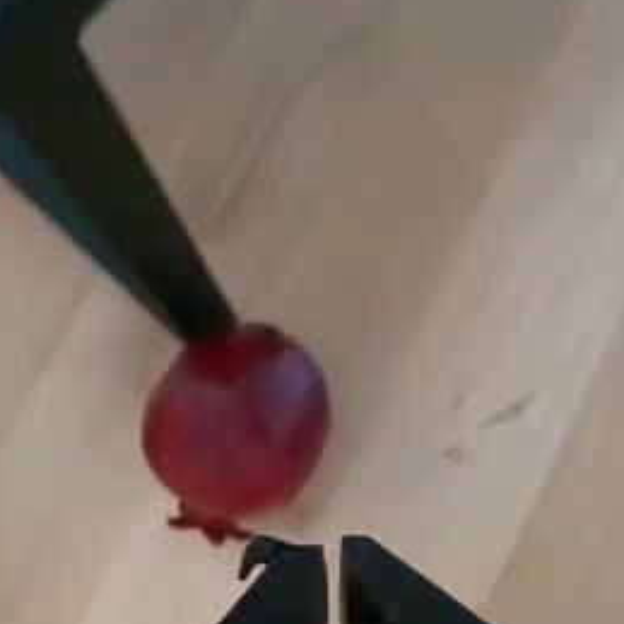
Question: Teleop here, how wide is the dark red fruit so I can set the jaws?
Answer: Just about 4.5 cm.

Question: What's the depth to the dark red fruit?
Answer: Estimated at 17.7 cm.

